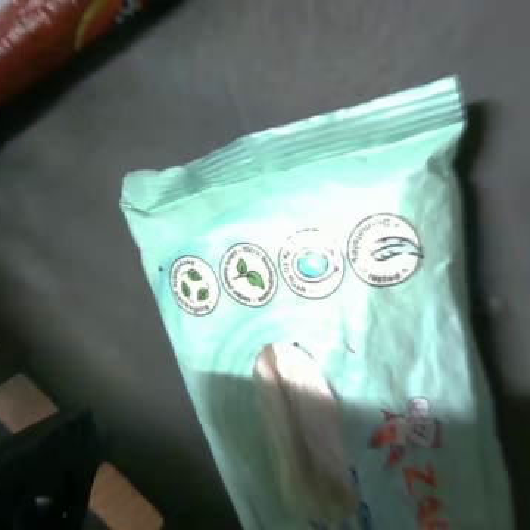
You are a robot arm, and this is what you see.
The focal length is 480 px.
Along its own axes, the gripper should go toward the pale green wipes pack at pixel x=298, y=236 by 0.00 m left and 0.04 m up.
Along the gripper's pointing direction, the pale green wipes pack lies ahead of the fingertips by 0.02 m.
